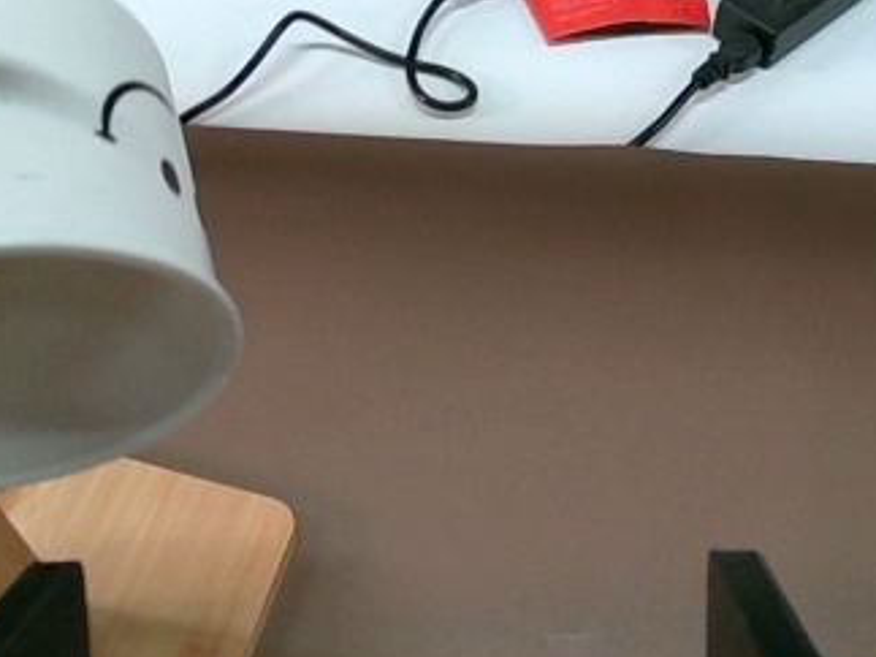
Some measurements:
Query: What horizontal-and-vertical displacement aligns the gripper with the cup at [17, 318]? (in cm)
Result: left: 9.2; up: 2.5
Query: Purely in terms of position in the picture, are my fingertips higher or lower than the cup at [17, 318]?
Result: lower
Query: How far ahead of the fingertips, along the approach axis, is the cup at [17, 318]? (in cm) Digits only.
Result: 7.5
